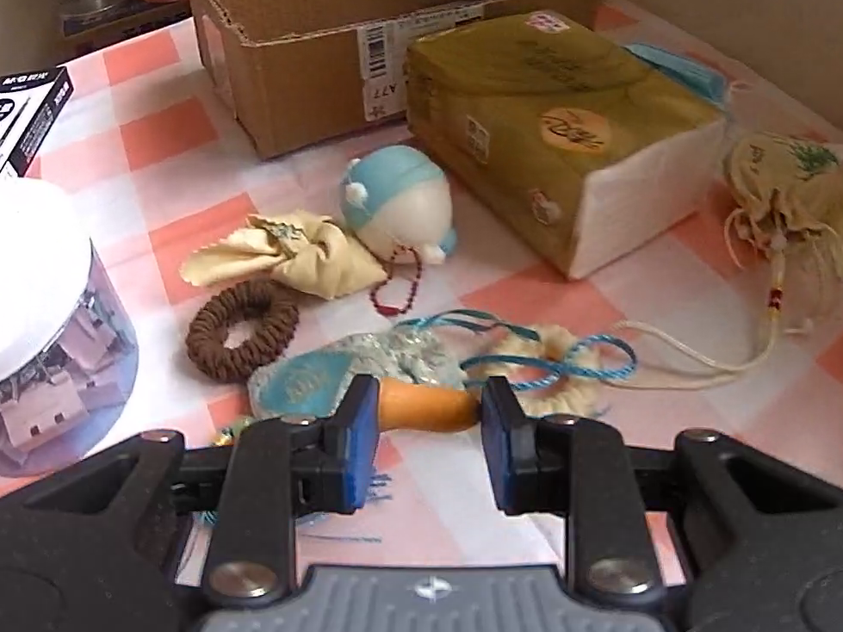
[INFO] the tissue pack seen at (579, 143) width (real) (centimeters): 14.7
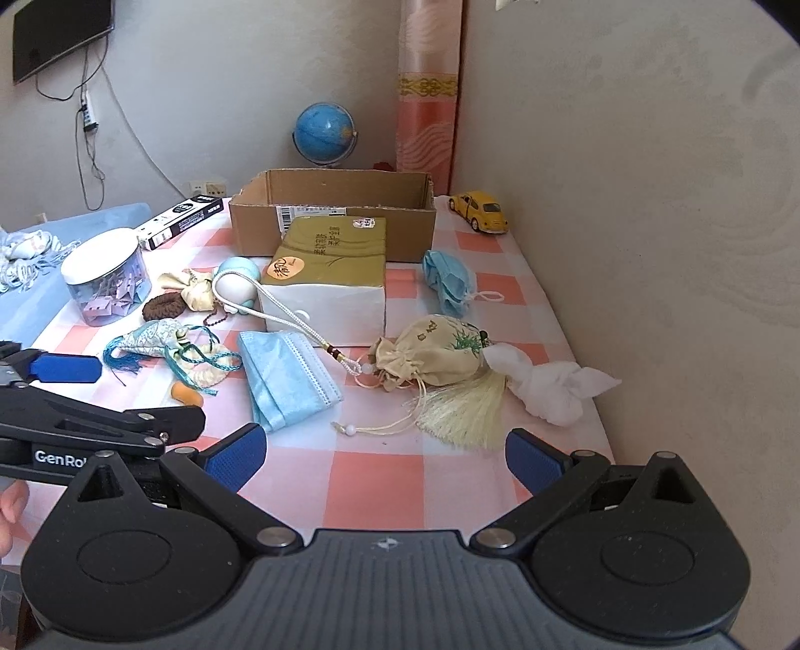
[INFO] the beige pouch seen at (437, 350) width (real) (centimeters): 7.7
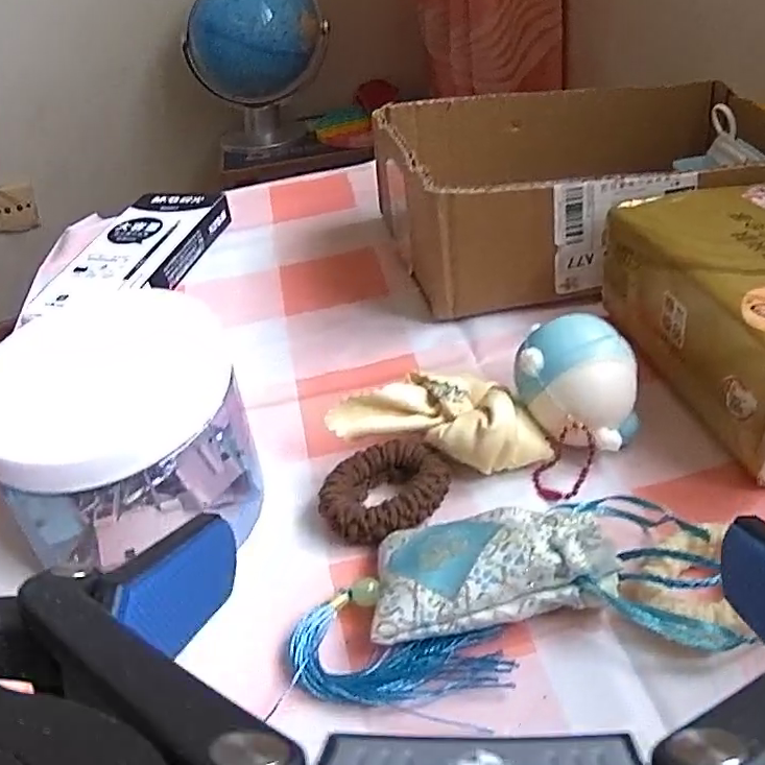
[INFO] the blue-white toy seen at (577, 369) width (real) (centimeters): 4.5
